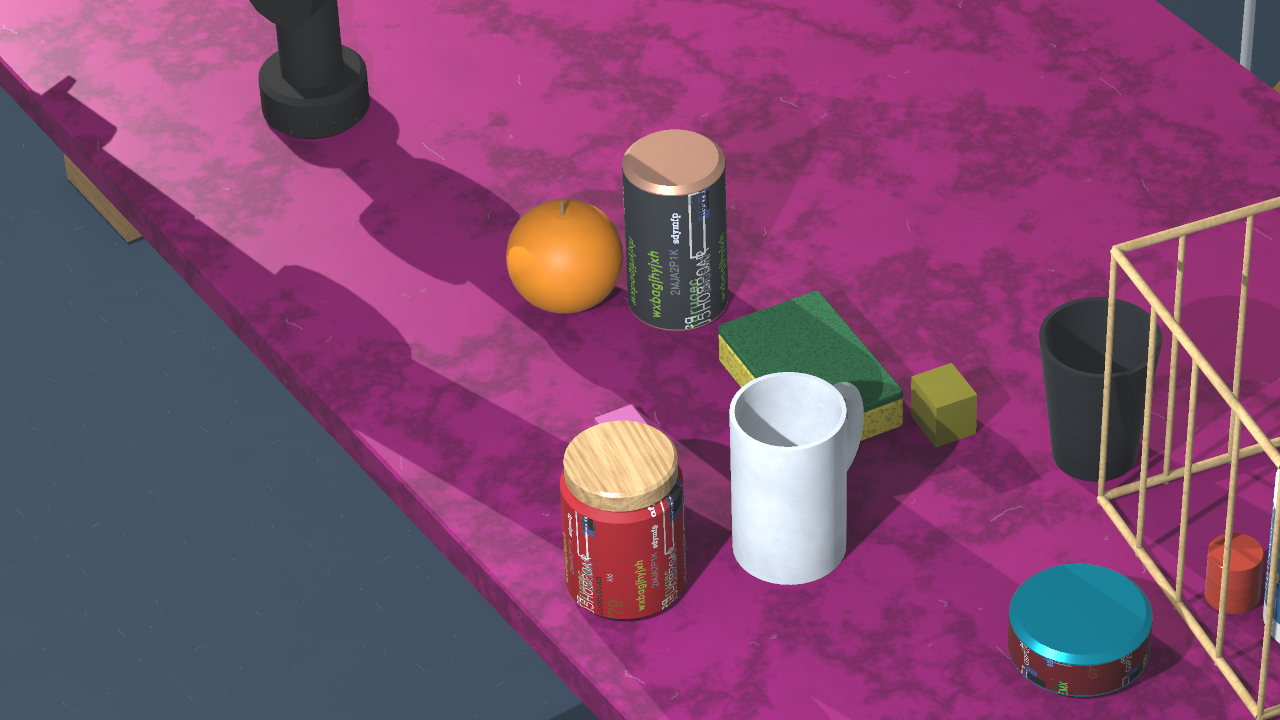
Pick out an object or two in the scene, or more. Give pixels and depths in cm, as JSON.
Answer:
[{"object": "can", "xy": [675, 229], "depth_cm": 271.2}, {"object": "mug", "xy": [791, 474], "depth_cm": 253.3}]

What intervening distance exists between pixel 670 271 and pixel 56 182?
1.754 m

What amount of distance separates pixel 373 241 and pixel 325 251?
3.3cm

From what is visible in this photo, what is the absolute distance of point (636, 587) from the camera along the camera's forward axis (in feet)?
8.368

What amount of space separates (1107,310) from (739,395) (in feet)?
0.820

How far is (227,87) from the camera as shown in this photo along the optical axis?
9.796ft

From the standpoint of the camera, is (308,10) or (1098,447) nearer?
(1098,447)

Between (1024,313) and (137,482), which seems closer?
(1024,313)

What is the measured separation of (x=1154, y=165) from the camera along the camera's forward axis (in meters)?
2.888

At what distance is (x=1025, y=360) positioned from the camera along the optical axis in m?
2.742

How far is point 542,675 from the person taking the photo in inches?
150.27

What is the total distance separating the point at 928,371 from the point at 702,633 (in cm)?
24.7

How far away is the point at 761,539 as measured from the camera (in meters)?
2.575

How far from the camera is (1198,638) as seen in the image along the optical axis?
2.542 m

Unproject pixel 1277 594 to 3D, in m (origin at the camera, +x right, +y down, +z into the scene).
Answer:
(0.379, 0.139, 2.523)

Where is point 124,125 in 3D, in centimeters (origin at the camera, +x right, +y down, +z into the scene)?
(-35.9, -16.3, 295.7)

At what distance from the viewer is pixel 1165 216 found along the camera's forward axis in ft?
9.341

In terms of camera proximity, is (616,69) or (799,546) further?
(616,69)
